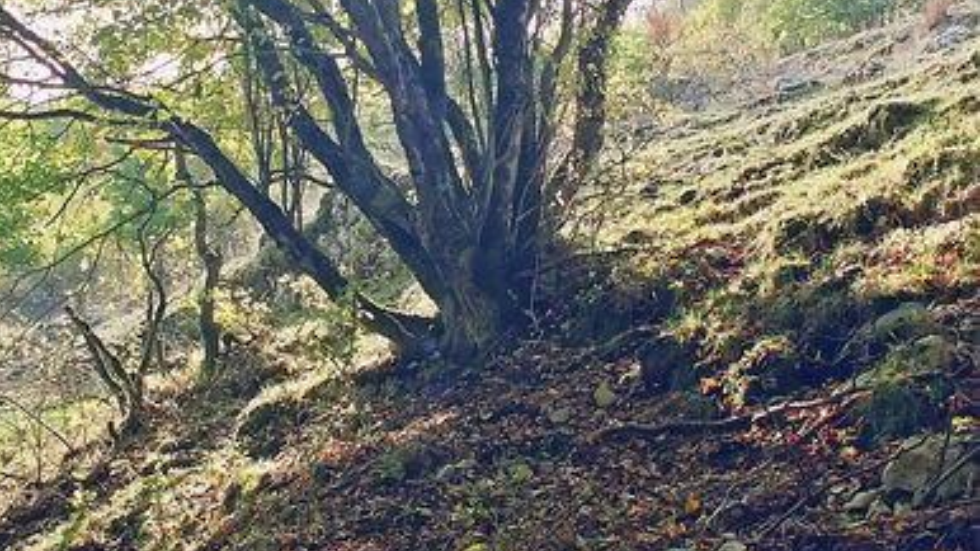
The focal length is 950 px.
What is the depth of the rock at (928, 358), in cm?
446.1
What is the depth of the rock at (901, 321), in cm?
491.4
